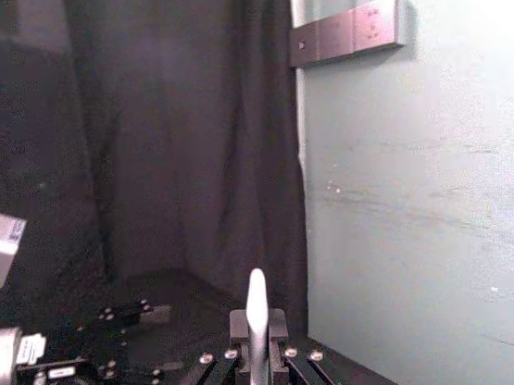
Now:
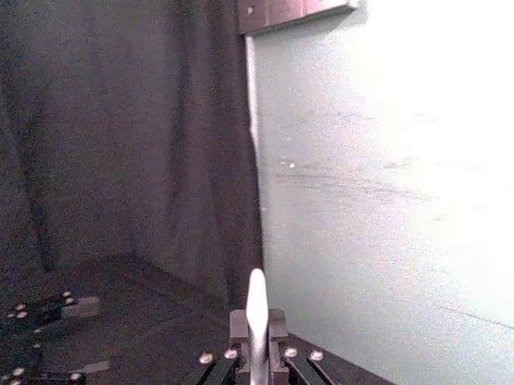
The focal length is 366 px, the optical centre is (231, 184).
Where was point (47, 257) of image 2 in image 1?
[110, 267]
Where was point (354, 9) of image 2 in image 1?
[402, 46]
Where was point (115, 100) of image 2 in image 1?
[176, 127]
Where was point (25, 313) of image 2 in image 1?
[112, 316]
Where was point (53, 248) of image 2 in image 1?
[115, 259]
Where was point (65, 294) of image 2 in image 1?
[142, 302]
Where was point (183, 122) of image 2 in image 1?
[236, 147]
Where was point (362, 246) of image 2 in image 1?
[407, 271]
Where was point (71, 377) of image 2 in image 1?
[153, 372]
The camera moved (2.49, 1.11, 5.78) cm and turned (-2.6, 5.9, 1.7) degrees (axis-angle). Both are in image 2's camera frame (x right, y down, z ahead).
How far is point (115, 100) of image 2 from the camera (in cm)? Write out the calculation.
Same point in image 1: (176, 127)
Lens distortion: small
Corrected for the turn = (176, 127) rotated by (2.6, -5.9, -1.7) degrees = (134, 111)
Shift in x = 134 − 115 = 19 px
Pixels from centre = 134 − 231 = -97 px
Depth = (focal length × move right − pixels from centre × move ahead) ÷ shift = (366 × 2.49 − (-97) × 5.78) ÷ 19 = (911.34 − (-560.66)) ÷ 19 = 1472 ÷ 19 = 77.5 cm
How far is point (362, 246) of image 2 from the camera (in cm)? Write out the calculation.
Same point in image 1: (407, 271)
Lens distortion: small
Corrected for the turn = (407, 271) rotated by (2.6, -5.9, -1.7) degrees = (363, 246)
Shift in x = 363 − 362 = 1 px, too small to triangulate
Estimated depth ≈ 73.0 cm
